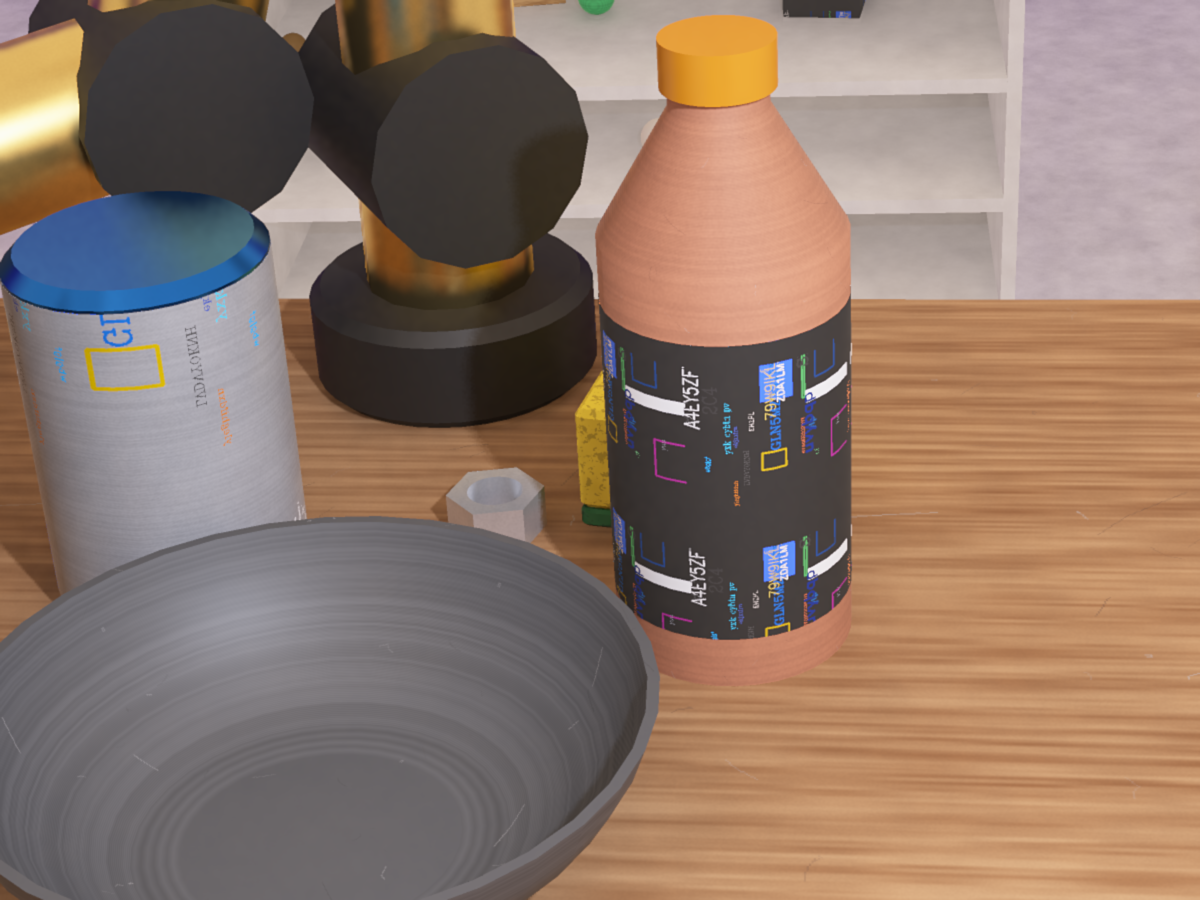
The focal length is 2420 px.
What distance is the bottle at pixel [728, 372] from the camera at? Give it in inches. 23.9 inches
does the camera sit more than 40 inches from the can at pixel [151, 376]
True or false? false
I'm checking: the nut at pixel [499, 503] further than 60 inches from the camera? True or false? false
Pick the farther one: point [965, 78] or point [816, 349]. point [965, 78]
